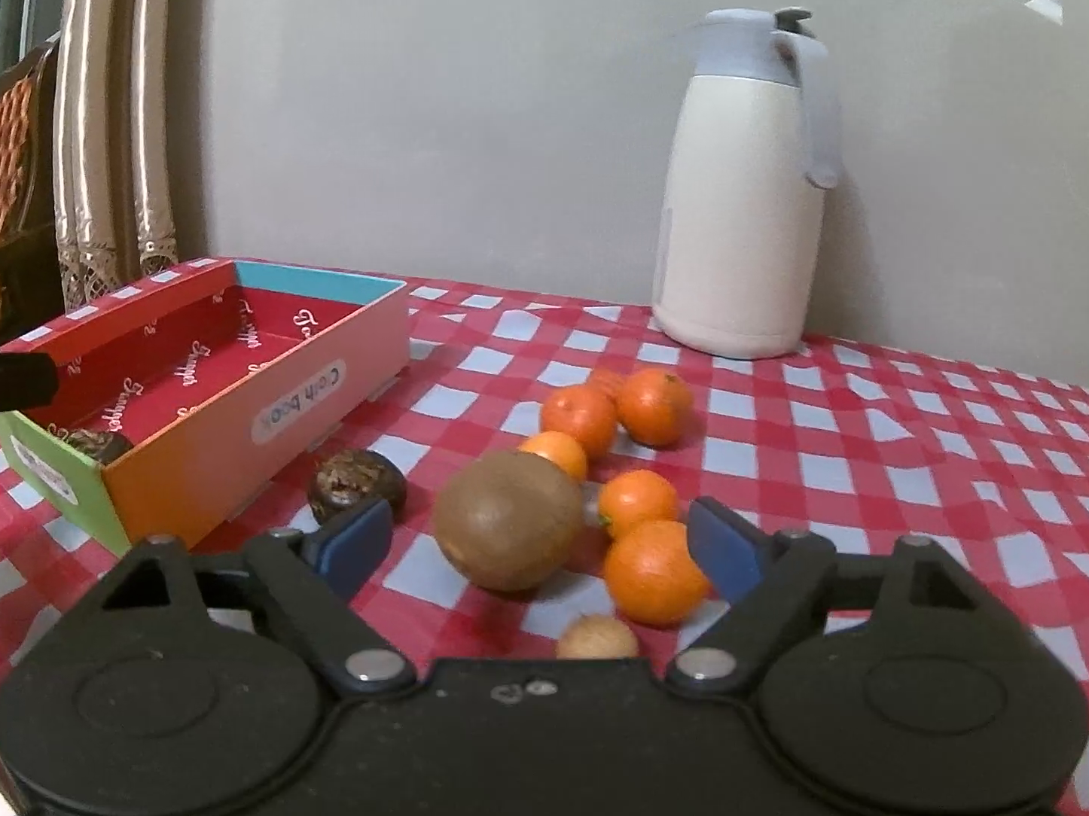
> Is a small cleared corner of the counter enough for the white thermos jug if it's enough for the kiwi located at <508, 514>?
No
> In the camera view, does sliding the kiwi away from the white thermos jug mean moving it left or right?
Left
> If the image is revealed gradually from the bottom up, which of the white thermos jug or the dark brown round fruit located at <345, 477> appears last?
The white thermos jug
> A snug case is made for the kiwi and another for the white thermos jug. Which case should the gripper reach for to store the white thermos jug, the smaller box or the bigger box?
The bigger box
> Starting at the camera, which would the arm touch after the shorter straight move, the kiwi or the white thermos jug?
The kiwi
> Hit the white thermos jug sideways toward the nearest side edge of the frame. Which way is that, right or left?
Right
